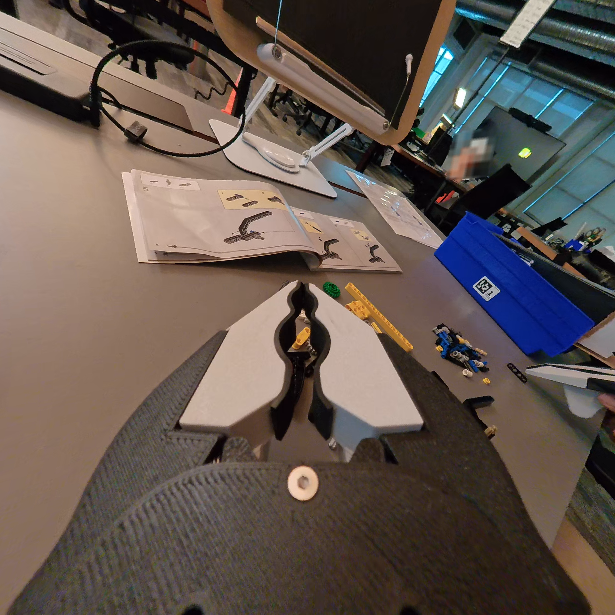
(1) How far does the camera sit from the open instruction booklet at (x=216, y=219)?
Solution: 25.9 centimetres.
(2) Distance, the open instruction booklet at (x=216, y=219) to the surface at (x=29, y=583)?
Solution: 25.0 centimetres.
(3) So how far away from us is the surface at (x=14, y=163) in this picture?
Solution: 19.9 centimetres.
(4) Okay, the surface at (x=50, y=16) versus the surface at (x=143, y=180): which one's closer to the camera?
Solution: The surface at (x=143, y=180).
(5) Okay, the surface at (x=146, y=353) versus the surface at (x=223, y=202): which one's closer to the camera?
Solution: The surface at (x=146, y=353).
(6) Roughly how far is the surface at (x=391, y=151) from the surface at (x=146, y=353) in the actual scene?
Solution: 277.5 centimetres.
